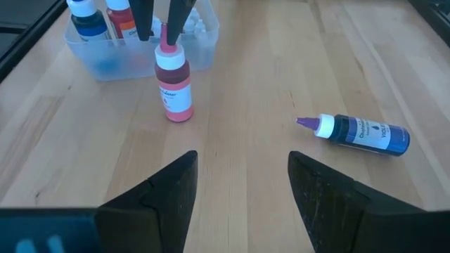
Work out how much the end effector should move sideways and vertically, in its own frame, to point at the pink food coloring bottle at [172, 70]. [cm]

Left 6.1 cm, up 2.9 cm

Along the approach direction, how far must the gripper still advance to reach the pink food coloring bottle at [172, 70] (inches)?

5.1 in

